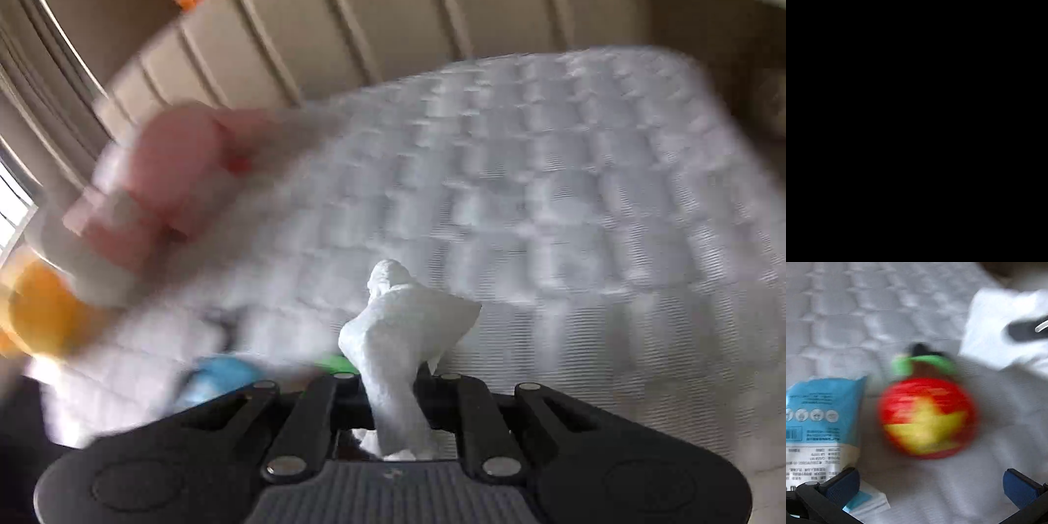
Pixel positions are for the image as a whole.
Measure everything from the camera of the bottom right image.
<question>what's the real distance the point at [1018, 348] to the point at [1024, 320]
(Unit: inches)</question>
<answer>0.9 inches</answer>
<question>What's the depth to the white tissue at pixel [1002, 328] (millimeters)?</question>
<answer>160 millimeters</answer>
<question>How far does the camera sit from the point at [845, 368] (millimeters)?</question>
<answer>222 millimeters</answer>
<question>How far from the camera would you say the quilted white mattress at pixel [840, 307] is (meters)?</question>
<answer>0.285 meters</answer>
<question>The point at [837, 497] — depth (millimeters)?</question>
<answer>102 millimeters</answer>
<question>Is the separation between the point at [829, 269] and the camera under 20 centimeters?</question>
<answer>No</answer>
